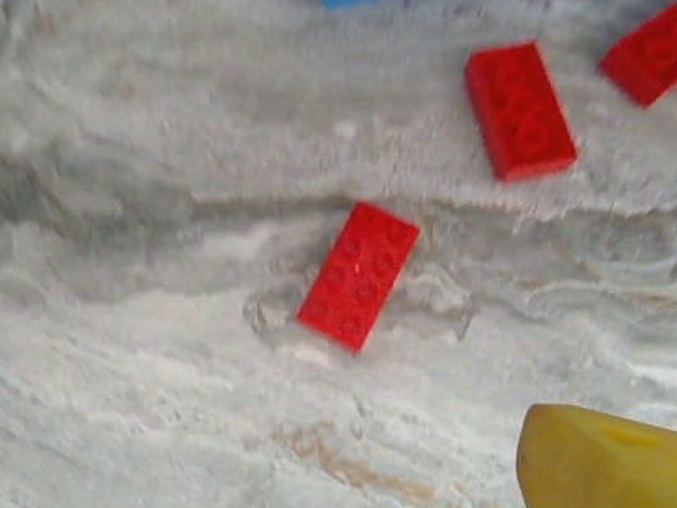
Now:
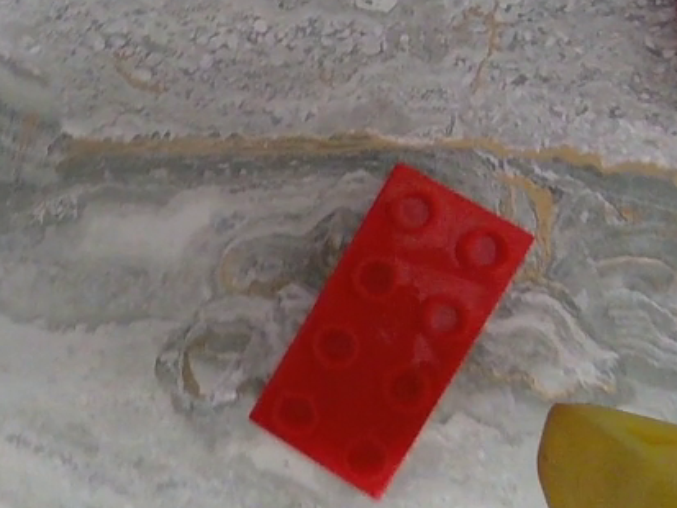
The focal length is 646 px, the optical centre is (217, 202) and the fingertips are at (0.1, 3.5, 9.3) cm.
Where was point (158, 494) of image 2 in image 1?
[245, 377]
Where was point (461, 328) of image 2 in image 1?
[391, 267]
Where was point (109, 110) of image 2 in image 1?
[215, 187]
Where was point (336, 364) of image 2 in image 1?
[336, 285]
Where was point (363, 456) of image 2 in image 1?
[349, 325]
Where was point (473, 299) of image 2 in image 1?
[395, 254]
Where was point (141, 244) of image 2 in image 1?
[234, 250]
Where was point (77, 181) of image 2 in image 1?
[200, 221]
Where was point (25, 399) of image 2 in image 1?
[173, 332]
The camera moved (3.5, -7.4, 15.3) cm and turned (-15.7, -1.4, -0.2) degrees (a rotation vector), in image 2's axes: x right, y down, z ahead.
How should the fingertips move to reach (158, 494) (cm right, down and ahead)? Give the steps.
In image 1: (245, 377)
Lens distortion: small
With the camera's turn undone = (245, 377) rotated by (15.7, 1.4, 0.2) degrees = (259, 196)
Disparity in y = 196 - 494 = -298 px
Pixels from centre = 196 - 202 = -6 px
Depth = (focal length × move down - pixels from centre × move ahead) / disparity = (646 × (-7.4) - (-6) × 15.3) / (-298) = (-4780.4 - (-91.8)) / (-298) = -4688.6 / (-298) = 15.7 cm
Right of the camera = (x - centre x) × depth / focal length = (158 - 217) × 15.7 / 646 = -1.4 cm
Down from the camera = (y - centre y) × depth / focal length = (494 - 202) × 15.7 / 646 = 7.1 cm
From the fingertips = (right, down, depth) - fingertips = (-1.4, 7.1, 15.7) - (0.1, 3.5, 9.3) = (-1.5, 3.6, 6.4) cm
Would the fingertips close on that exact spot? no
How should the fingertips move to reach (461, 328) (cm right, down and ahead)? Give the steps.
In image 1: (391, 267)
Lens distortion: small
With the camera's turn undone = (391, 267) rotated by (15.7, 1.4, 0.2) degrees = (410, 89)
Disparity in y = 89 - 328 = -239 px
Pixels from centre = 89 - 202 = -113 px
Depth = (focal length × move down - pixels from centre × move ahead) / disparity = (646 × (-7.4) - (-113) × 15.3) / (-239) = (-4780.4 - (-1728.9)) / (-239) = -3051.5 / (-239) = 12.8 cm
Right of the camera = (x - centre x) × depth / focal length = (461 - 217) × 12.8 / 646 = 4.8 cm
Down from the camera = (y - centre y) × depth / focal length = (328 - 202) × 12.8 / 646 = 2.5 cm
From the fingertips = (right, down, depth) - fingertips = (4.8, 2.5, 12.8) - (0.1, 3.5, 9.3) = (4.7, -1.0, 3.5) cm
Would the fingertips close on that exact spot? no
